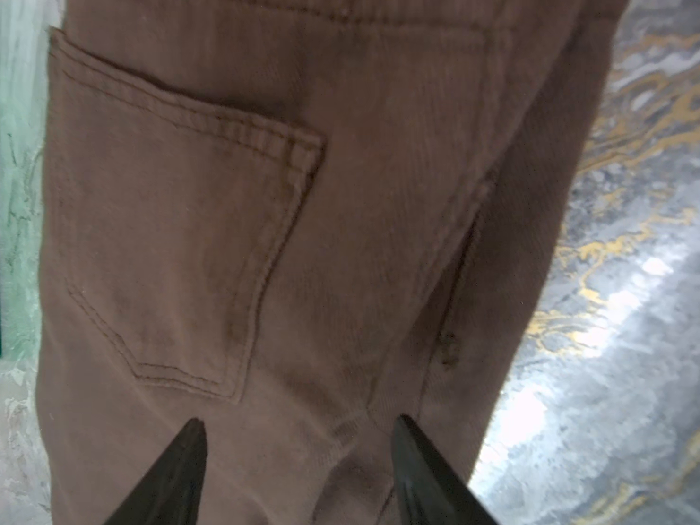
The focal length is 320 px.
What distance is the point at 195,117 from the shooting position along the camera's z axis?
9.2 cm

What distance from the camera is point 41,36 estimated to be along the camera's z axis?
16.2cm

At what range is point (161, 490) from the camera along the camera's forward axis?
2.43 inches

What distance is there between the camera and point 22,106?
18.3 cm

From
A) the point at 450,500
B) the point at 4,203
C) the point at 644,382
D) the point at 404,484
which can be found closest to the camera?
the point at 450,500

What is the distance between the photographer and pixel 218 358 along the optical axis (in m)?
0.117

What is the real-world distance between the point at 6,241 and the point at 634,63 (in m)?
0.402

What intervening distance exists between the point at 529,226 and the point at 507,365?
4.5 centimetres

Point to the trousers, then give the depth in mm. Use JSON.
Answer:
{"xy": [355, 123], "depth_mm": 82}

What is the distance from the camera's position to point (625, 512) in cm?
12.5

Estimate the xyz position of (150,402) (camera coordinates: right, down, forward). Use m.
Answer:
(-0.098, 0.064, 0.143)

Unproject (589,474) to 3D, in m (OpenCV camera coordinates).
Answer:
(0.079, 0.067, 0.126)

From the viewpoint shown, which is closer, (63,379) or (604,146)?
(604,146)

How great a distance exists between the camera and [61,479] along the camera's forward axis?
0.215m

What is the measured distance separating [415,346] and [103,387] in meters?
0.169

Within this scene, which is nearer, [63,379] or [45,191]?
[45,191]

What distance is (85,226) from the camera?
0.119 metres

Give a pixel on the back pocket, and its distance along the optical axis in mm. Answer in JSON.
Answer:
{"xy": [179, 231], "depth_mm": 106}

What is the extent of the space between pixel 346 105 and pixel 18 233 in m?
0.310
